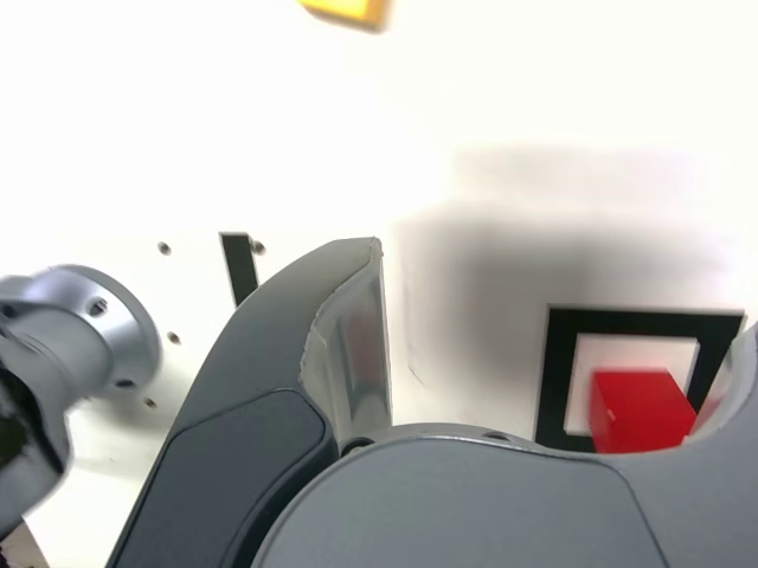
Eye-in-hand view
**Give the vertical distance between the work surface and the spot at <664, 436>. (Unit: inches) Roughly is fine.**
2 in

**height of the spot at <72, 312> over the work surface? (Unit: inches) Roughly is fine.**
1 in

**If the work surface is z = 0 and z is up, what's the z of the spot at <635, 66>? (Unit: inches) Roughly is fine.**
0 in

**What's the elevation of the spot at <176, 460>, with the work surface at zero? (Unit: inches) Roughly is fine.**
8 in

